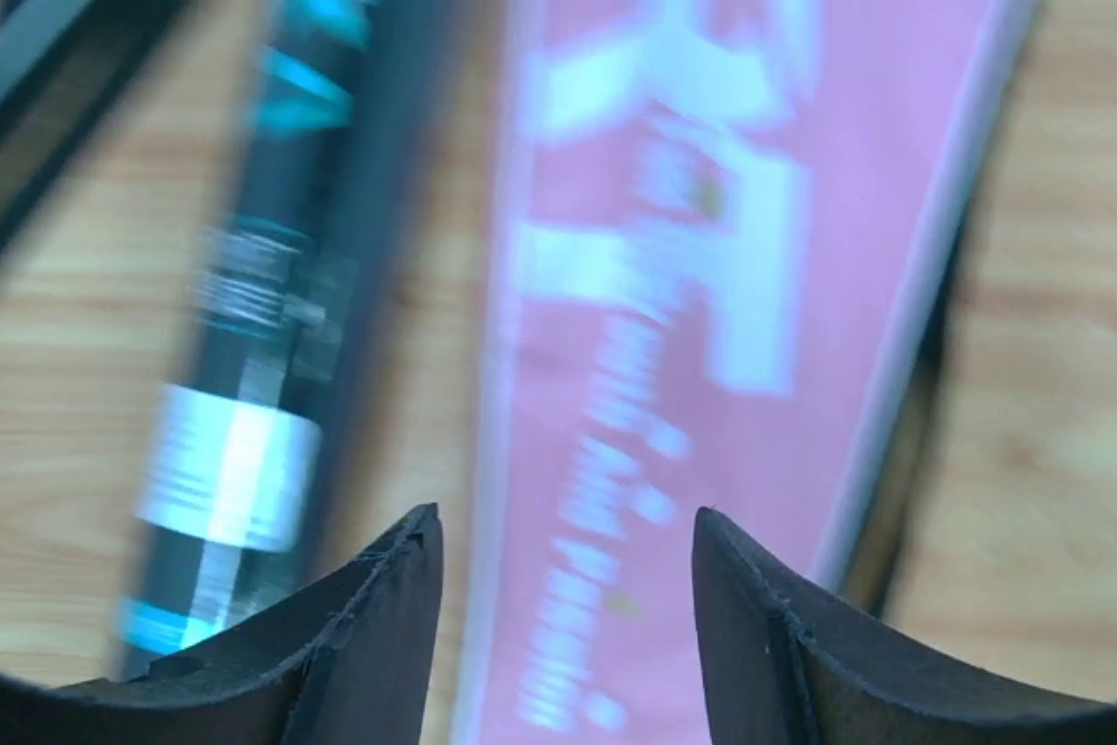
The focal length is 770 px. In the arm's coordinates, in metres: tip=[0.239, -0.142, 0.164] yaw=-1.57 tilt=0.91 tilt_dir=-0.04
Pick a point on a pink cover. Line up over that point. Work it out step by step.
Pink cover: pixel (740, 137)
Going straight down, the gripper lands at: (551, 485)
Gap right in the image ~ 0.066 m
Gap up in the image ~ 0.126 m
Image right, in the arm's axes = (cos(yaw), sin(yaw)) = (cos(-1.57), sin(-1.57)) = (0.001, -1.000)
Image up, in the arm's axes = (-sin(yaw), cos(yaw)) = (1.000, 0.001)
Move = gap right * image right + gap up * image up = 0.066 * (0.001, -1.000) + 0.126 * (1.000, 0.001) = (0.126, -0.066) m
Goal = tip + move = (0.239, -0.142) + (0.126, -0.066) = (0.365, -0.208) m
Length of the move = sqrt(0.126**2 + (-0.066)**2) = 0.142 m
Already lined up (within 0.02 m)? 0.142 >= 0.02, so no
